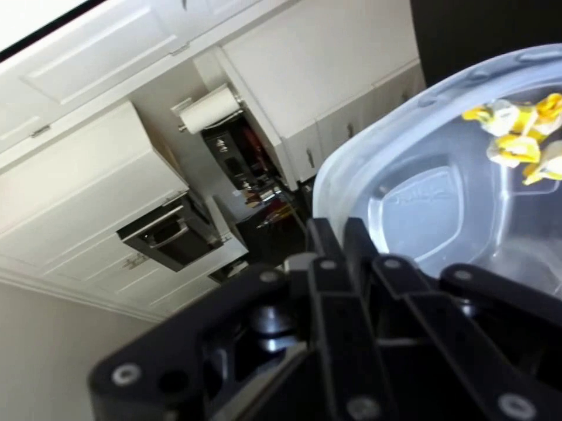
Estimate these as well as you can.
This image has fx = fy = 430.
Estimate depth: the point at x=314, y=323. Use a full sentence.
The estimated depth of the point at x=314, y=323 from the camera is 0.10 m.
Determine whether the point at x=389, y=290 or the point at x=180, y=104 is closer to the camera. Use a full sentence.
Checking the point at x=389, y=290 against the point at x=180, y=104, the one with less depth is the point at x=389, y=290.
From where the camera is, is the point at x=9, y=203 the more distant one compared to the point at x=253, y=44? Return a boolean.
true
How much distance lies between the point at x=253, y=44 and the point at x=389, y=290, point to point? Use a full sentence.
A straight line from the point at x=253, y=44 to the point at x=389, y=290 would be 2.16 m long.
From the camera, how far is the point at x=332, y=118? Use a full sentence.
Relative to the camera, the point at x=332, y=118 sits at a depth of 2.01 m.
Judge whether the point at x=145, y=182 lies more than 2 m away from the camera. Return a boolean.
true
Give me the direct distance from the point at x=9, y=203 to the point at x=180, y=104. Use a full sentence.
The 3D distance between the point at x=9, y=203 and the point at x=180, y=104 comes to 1.23 m.
